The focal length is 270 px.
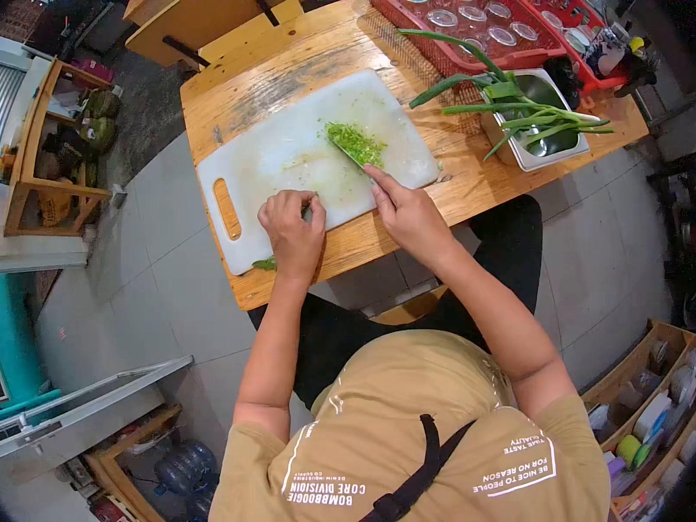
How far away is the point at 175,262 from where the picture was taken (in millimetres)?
1209

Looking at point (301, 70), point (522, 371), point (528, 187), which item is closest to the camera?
point (522, 371)

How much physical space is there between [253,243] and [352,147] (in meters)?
0.232

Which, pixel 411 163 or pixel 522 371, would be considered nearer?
pixel 522 371

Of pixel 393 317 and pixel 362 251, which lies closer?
pixel 362 251

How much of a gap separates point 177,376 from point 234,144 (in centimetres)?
140.5

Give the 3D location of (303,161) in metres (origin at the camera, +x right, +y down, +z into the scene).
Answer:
(-0.074, -0.169, 0.427)

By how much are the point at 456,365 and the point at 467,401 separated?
63mm

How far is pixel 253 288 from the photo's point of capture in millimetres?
455

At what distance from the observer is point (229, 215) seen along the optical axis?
45.5cm

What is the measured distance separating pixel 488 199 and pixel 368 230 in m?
0.214

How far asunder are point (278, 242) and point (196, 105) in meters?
0.431

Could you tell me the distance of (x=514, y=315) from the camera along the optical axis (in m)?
0.290

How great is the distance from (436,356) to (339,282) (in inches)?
29.41

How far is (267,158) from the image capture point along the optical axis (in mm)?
440

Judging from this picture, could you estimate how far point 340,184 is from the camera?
1.366 feet

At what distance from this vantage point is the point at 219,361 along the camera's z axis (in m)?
1.216

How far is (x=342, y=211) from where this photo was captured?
421 millimetres

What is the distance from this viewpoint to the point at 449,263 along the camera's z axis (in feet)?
1.017

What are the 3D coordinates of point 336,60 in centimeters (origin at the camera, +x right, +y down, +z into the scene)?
(-1.6, -40.4, 42.8)

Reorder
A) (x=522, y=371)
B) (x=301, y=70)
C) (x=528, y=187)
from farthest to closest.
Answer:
(x=301, y=70) > (x=528, y=187) > (x=522, y=371)

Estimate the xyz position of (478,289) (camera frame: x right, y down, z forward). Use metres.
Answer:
(0.161, 0.035, 0.301)
